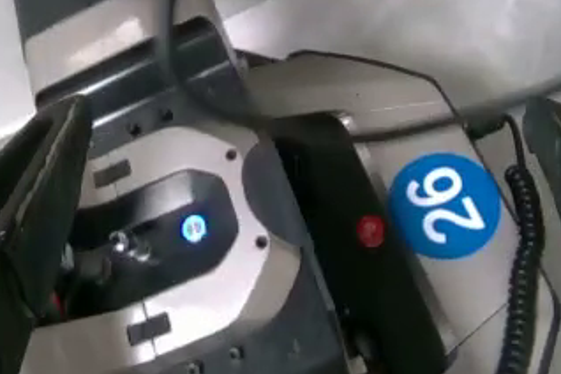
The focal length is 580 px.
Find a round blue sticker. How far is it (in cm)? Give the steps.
Pixel: (445, 207)
Edges: (388, 206), (500, 206)
Apparent span = 500 - 388 = 112 px
Real span ≈ 9.6 cm
Depth = focal length * real span / apparent span = 580 * 9.6 / 112 = 49.7 cm
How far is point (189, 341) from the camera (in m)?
0.32
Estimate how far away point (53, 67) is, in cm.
39.2
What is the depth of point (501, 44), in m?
0.82
